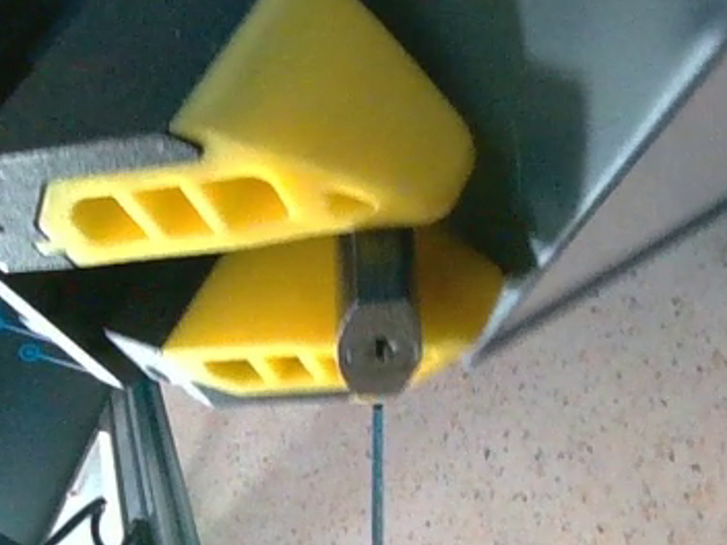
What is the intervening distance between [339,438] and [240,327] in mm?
260

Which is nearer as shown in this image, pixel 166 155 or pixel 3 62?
pixel 166 155

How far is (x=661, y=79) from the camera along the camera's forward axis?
9.2cm

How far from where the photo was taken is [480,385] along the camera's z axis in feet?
1.06

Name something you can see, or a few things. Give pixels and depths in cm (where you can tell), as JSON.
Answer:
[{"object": "small dark metal padlock", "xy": [378, 325], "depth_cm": 12.1}, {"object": "thin silvery-grey metal key", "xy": [374, 504]}]

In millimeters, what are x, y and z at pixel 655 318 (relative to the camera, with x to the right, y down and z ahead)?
(95, 15, 261)

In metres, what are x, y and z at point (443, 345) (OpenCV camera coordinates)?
(0.013, 0.013, 0.136)

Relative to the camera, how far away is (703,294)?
0.815ft

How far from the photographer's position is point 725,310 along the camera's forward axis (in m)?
0.24

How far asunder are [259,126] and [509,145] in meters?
0.04

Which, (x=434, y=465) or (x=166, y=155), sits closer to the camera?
(x=166, y=155)

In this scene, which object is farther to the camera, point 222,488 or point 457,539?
point 222,488

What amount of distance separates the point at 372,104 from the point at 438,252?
0.115ft

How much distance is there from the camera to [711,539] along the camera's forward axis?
0.21 meters

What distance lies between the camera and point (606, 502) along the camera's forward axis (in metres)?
0.25

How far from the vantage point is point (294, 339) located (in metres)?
0.14

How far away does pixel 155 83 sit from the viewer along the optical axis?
0.11 metres

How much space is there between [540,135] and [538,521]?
0.628 ft
